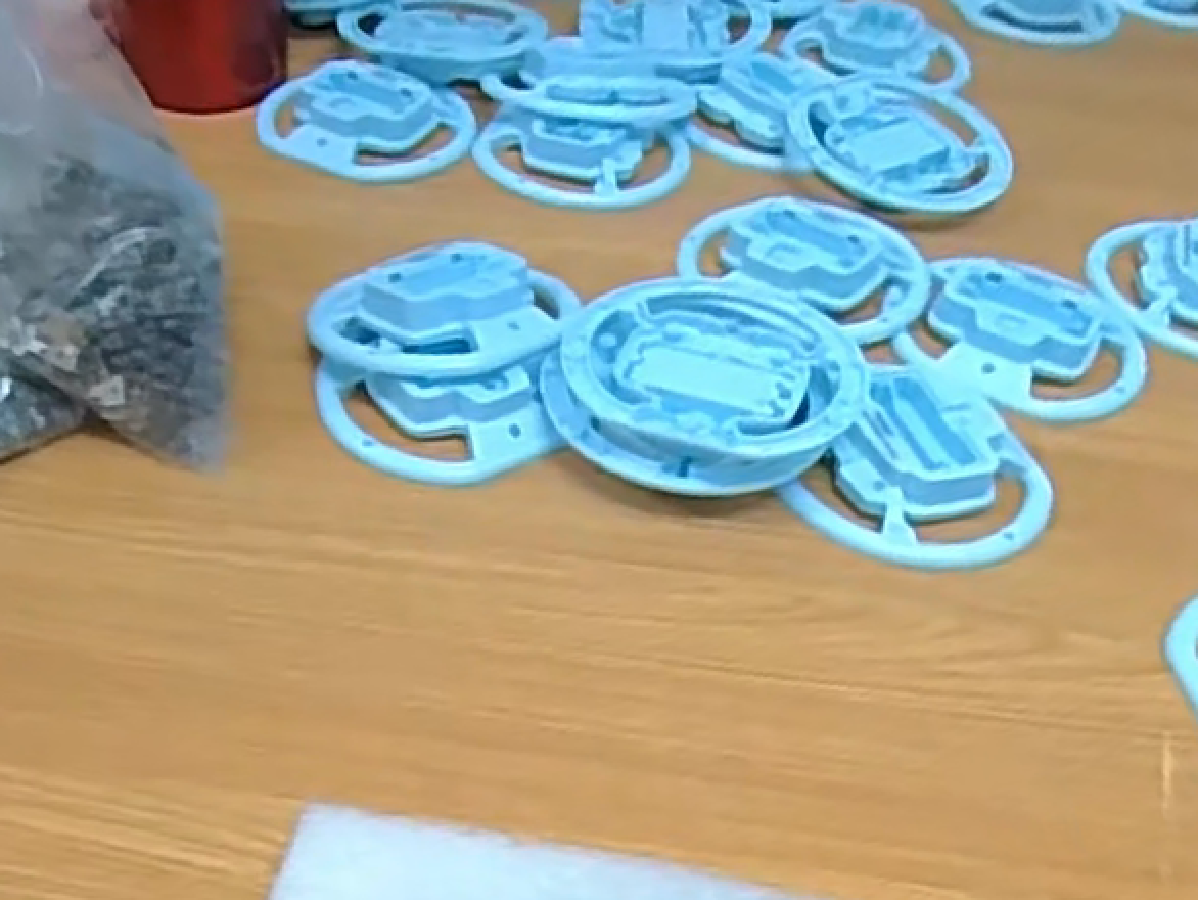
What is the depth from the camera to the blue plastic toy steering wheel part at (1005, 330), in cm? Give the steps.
Edge pixels: (930, 270), (1147, 374)
True size across the line of sight ~ 9.7 cm
Size in pixels = sqrt((1147 - 930)**2 + (374 - 270)**2) = 241 px
Focal length ~ 1350 px
Distance = focal length * true size / size in pixels = 1350 * 9.7 / 241 = 54.3 cm
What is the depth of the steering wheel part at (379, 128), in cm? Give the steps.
Edge pixels: (271, 93), (465, 153)
True size across the line of sight ~ 9.8 cm
Size in pixels = sqrt((465 - 271)**2 + (153 - 93)**2) = 203 px
Distance = focal length * true size / size in pixels = 1350 * 9.8 / 203 = 65.2 cm
